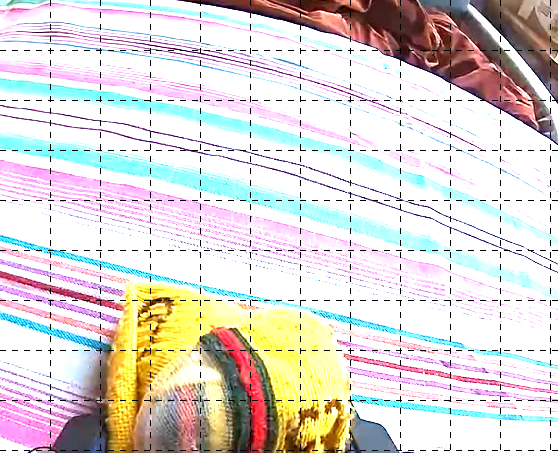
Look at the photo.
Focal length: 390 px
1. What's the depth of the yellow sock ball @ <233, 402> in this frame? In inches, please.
It's roughly 2.7 inches from the lens.
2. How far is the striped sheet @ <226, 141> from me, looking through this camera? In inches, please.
I'd estimate 7.3 inches.
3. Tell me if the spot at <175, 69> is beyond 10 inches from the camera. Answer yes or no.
No
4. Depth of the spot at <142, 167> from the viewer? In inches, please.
6.4 inches.
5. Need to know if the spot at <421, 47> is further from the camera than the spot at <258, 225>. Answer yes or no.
Yes
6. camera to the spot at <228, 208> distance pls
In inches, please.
Estimated at 6.4 inches.
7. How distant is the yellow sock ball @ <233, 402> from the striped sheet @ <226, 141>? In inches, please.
It comes to 5.5 inches.
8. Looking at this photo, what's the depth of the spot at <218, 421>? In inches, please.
The spot at <218, 421> sits about 2.6 inches away.
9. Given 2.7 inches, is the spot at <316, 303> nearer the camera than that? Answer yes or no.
No
